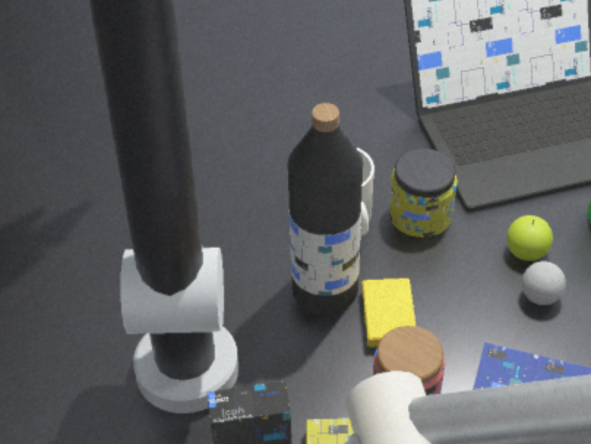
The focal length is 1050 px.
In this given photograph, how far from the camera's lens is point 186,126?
3.386ft

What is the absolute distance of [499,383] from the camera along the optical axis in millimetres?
1272

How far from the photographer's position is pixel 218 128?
161.3 cm

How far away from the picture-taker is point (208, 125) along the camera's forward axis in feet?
5.306

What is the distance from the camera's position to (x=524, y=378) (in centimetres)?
127.5

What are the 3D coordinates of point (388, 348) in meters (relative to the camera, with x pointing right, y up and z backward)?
(0.102, -0.139, -1.155)

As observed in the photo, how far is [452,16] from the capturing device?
157.2cm

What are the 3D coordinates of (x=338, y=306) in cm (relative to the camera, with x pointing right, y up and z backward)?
(5.6, -11.0, -136.4)

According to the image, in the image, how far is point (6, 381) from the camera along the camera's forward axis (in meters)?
1.313

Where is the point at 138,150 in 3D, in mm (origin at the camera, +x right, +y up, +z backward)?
(-149, 68, -1017)

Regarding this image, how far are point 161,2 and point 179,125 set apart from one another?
135mm

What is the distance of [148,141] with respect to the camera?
1.008 metres

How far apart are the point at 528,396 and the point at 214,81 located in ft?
3.006

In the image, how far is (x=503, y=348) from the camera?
51.45 inches
